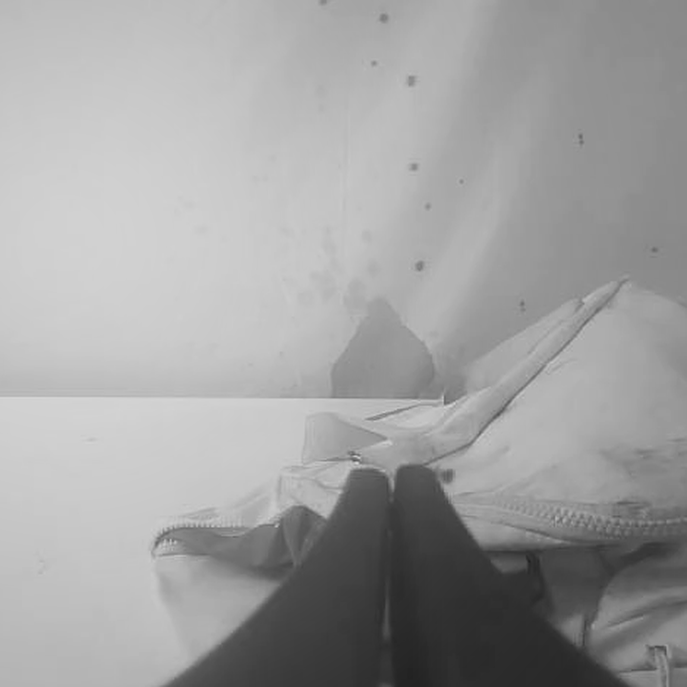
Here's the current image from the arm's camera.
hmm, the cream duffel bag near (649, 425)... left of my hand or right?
right
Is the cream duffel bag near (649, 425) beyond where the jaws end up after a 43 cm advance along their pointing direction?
no
